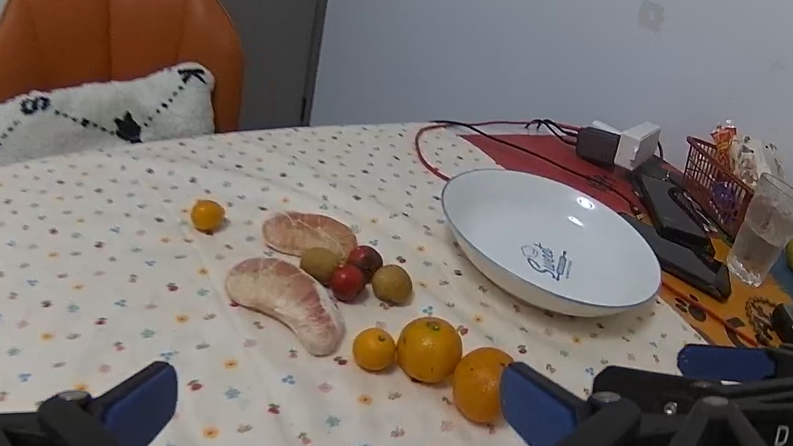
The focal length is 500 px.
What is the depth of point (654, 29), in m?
0.774
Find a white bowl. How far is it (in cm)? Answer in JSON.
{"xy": [562, 251], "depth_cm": 43.6}
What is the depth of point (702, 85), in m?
0.715
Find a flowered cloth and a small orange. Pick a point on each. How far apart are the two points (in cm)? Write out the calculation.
Flowered cloth: pixel (17, 285), depth ≈ 30.0 cm
Small orange: pixel (374, 346), depth ≈ 28.8 cm
Gap across the image ≈ 24.8 cm
Depth gap = 30.0 − 28.8 = 1.2 cm
Distance = √(gap across the image² + depth gap²) = √(24.8² + 1.2²) = 24.8 cm
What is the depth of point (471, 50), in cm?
124.3
